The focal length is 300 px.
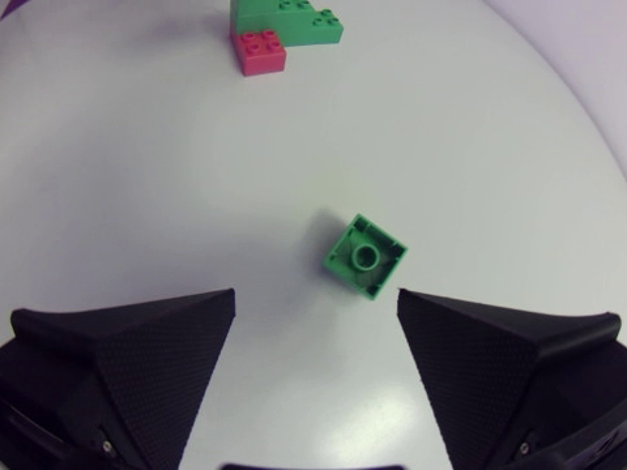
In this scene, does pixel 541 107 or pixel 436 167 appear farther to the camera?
pixel 541 107

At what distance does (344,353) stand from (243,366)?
0.05 meters

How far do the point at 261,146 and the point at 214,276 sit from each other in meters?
0.09

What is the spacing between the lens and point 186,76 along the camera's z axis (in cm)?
18.9

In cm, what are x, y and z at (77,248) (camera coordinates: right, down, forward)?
(-14.1, 1.0, 13.7)

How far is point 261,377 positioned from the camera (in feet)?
0.46

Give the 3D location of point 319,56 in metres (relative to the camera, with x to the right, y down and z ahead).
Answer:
(0.004, -0.150, 0.220)

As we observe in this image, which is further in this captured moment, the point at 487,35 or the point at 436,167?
the point at 487,35

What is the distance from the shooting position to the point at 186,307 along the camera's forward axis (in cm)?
7.3

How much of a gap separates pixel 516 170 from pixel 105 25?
445 millimetres

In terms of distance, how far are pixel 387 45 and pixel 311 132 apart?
151 mm

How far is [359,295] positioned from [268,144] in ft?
0.36

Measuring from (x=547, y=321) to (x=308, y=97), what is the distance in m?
0.20

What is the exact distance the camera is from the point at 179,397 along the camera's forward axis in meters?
0.06

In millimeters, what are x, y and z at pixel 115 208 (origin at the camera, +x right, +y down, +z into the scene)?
(-119, -14, 150)

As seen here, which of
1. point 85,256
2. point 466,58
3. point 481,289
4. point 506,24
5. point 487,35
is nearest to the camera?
point 85,256

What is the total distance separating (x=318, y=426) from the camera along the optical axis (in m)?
0.14

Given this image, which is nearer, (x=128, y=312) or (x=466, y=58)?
(x=128, y=312)

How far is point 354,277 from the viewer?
0.15 meters

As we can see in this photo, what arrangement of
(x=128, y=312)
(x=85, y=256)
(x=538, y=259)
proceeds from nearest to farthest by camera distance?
(x=128, y=312) < (x=85, y=256) < (x=538, y=259)

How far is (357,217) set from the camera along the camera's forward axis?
6.10 inches

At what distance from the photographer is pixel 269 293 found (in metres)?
0.15

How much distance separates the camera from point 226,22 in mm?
217
